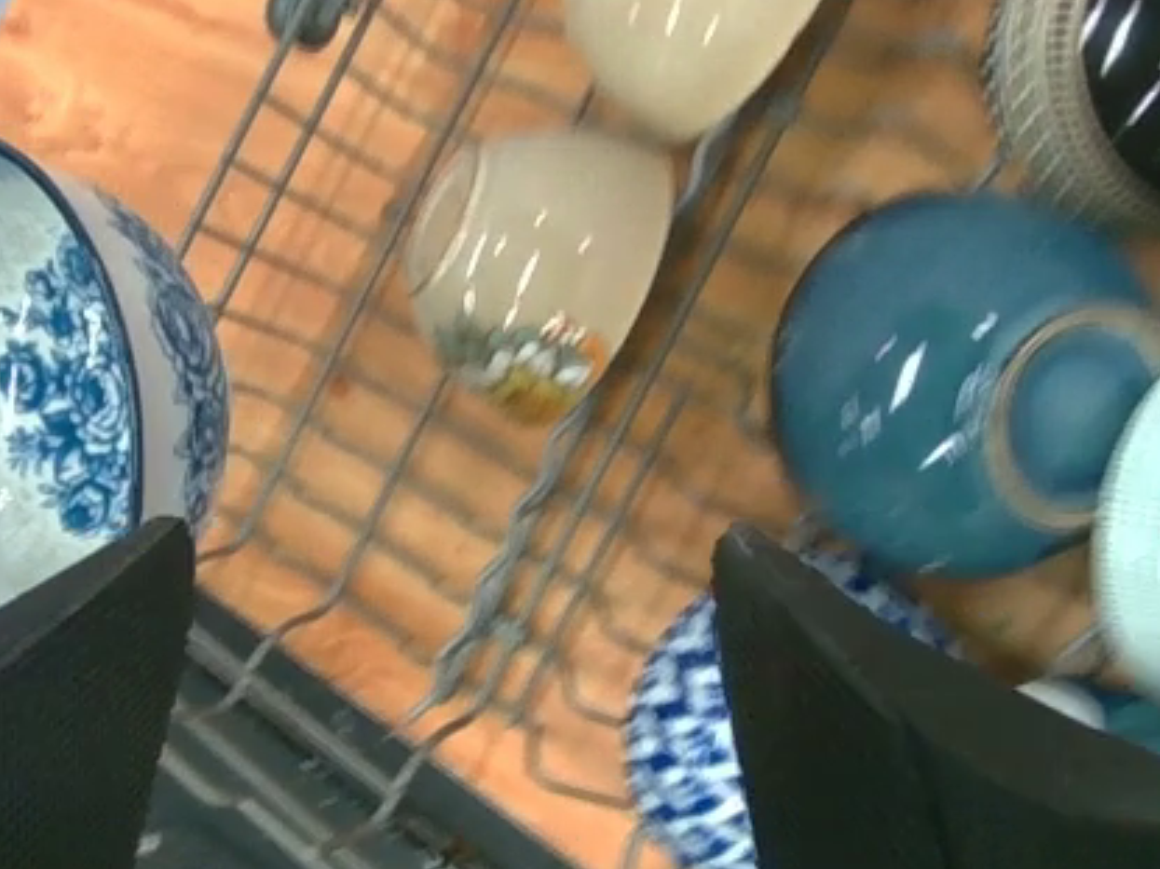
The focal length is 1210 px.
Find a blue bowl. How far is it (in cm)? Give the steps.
Location: (974, 345)
Edge pixels: (869, 556), (1037, 209)
Apparent size = sqrt((1037 - 869)**2 + (556 - 209)**2) = 386 px
Physical size ~ 11.0 cm
Distance from the camera = focal length * physical size / apparent size = 1210 * 11.0 / 386 = 34.5 cm
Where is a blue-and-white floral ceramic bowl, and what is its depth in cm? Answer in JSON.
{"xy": [26, 434], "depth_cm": 29.6}
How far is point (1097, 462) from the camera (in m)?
0.321
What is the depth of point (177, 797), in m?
0.544
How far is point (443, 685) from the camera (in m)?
0.494
